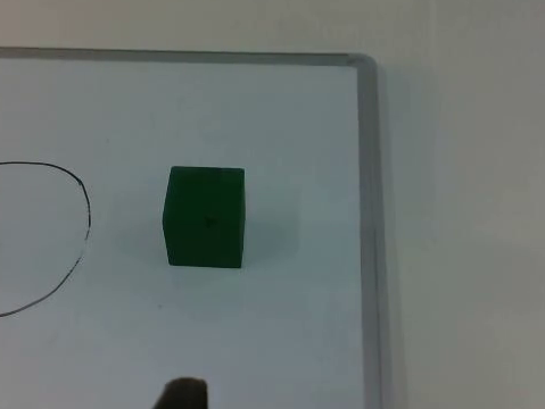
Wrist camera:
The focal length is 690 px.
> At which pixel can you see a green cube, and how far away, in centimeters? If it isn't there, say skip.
[206, 217], 42.3 cm
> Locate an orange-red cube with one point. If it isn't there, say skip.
skip
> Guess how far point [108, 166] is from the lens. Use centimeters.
I'd say 52.9 cm.
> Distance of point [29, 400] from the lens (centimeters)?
I'd say 39.8 cm.
